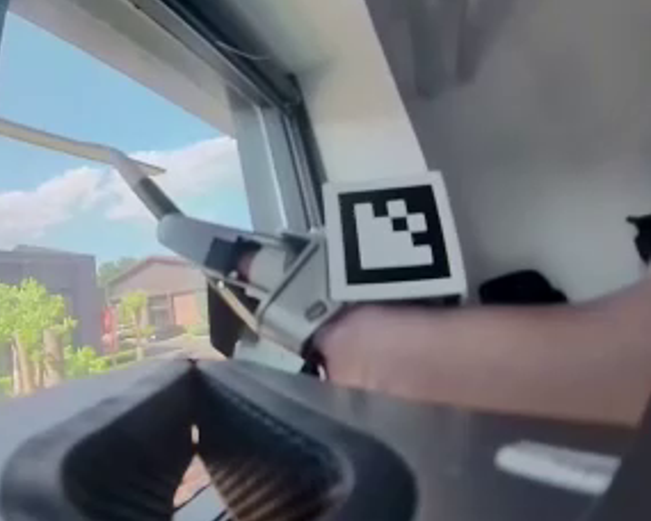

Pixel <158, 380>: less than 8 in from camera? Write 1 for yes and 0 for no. 1
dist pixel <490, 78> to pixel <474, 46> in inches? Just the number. 11.9
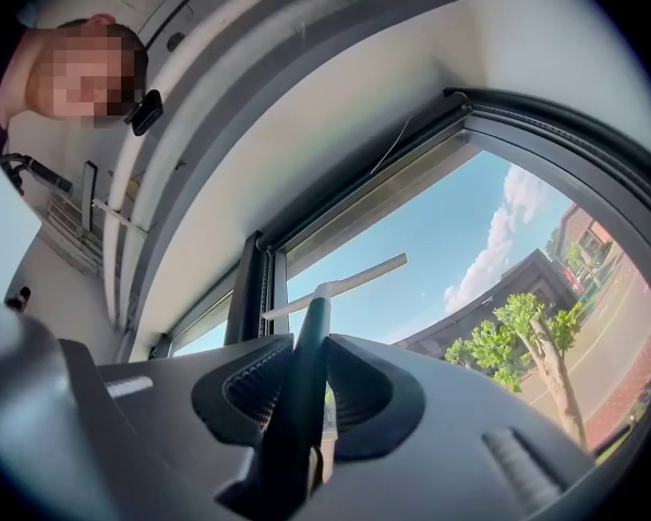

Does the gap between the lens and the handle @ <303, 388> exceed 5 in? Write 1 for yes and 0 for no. 0
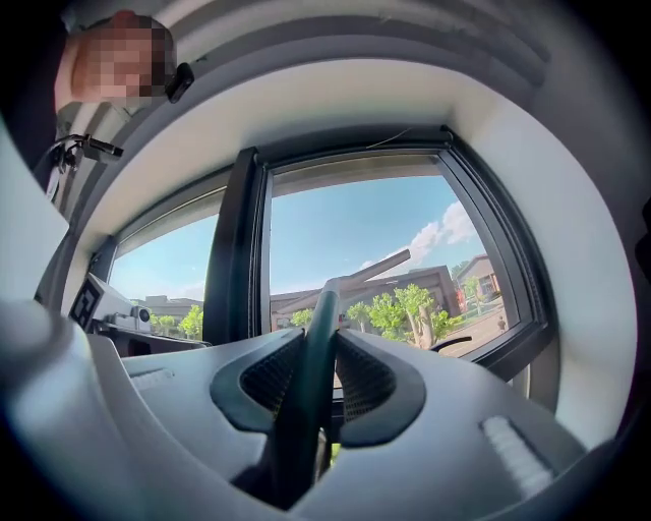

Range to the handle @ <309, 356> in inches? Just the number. 3.5
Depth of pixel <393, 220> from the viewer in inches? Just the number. 20.6
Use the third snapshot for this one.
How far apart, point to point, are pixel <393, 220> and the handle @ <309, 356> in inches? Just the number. 21.4
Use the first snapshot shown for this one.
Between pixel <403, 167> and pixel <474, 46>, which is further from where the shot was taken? pixel <474, 46>
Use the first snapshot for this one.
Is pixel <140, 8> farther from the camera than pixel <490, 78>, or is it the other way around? pixel <490, 78>
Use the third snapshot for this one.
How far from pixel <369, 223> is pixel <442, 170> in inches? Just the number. 17.8
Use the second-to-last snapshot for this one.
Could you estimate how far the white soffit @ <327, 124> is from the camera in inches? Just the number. 15.0
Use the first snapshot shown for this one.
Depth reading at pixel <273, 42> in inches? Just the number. 29.2
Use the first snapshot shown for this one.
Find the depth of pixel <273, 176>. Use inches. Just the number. 34.5
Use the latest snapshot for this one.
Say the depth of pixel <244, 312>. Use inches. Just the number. 11.7
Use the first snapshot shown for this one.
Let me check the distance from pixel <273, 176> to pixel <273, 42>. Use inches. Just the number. 13.4
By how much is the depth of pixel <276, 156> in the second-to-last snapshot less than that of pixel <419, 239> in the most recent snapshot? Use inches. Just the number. 2.7
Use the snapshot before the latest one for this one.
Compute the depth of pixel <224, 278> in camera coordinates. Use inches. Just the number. 28.0
